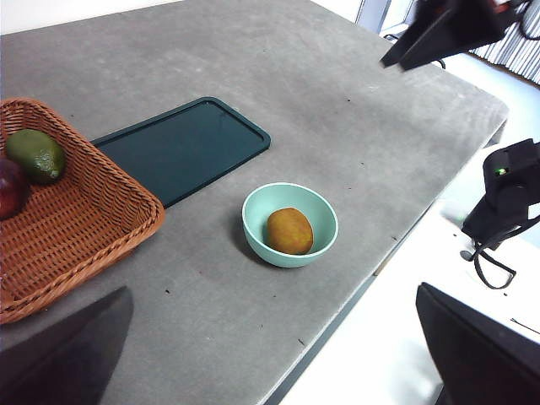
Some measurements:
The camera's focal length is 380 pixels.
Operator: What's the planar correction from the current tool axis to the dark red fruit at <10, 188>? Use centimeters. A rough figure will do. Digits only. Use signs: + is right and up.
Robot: -29, -6
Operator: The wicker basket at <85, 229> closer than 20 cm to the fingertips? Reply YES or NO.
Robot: NO
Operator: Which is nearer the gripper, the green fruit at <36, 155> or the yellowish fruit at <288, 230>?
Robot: yellowish fruit
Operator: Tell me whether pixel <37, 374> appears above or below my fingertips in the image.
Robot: below
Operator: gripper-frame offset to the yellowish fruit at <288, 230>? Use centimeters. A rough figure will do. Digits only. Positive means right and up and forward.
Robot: 1, -12, 32
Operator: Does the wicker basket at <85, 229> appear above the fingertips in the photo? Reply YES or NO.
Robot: YES
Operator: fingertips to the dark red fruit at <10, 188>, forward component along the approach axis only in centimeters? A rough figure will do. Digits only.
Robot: 29
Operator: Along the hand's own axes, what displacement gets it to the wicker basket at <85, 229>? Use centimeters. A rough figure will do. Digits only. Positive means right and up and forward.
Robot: -23, -12, 31
